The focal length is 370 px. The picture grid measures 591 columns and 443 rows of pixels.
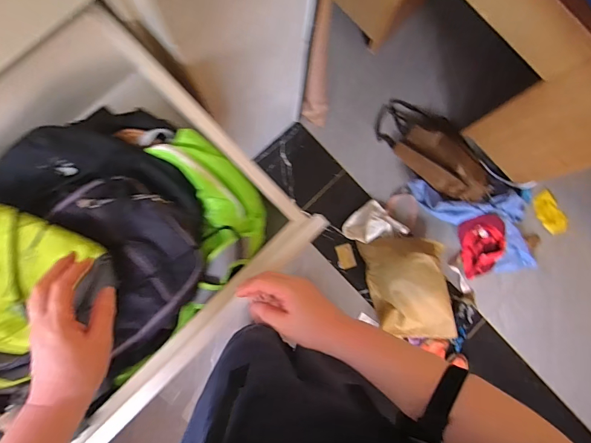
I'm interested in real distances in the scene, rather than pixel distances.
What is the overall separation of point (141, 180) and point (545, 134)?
1126 millimetres

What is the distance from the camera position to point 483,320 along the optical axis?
143.9cm

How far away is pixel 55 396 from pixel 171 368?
14.8 cm

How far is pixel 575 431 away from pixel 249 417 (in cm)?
160.0

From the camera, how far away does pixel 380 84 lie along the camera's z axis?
1.404 meters

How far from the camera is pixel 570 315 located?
4.801 feet

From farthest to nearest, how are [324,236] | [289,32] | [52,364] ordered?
1. [324,236]
2. [289,32]
3. [52,364]

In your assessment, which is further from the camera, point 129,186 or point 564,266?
point 564,266

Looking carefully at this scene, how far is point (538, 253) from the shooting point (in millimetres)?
1452

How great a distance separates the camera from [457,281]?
142.2 cm

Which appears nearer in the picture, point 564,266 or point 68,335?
point 68,335

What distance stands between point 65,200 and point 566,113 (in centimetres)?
116.8

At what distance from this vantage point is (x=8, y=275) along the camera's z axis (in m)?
0.554

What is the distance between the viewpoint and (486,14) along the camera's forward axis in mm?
943

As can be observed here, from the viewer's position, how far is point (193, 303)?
23.81 inches

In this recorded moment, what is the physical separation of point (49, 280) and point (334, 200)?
108.8 centimetres

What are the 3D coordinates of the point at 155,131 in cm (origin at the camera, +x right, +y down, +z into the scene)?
(-22.1, -14.4, 61.3)

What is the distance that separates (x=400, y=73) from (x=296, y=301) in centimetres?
125.4

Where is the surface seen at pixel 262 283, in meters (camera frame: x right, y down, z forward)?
(-0.037, 0.075, 0.445)

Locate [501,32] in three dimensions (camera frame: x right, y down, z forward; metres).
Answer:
(0.551, -0.503, 0.939)

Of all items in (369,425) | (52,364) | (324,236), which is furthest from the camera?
(324,236)

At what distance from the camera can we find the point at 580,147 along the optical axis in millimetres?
1029
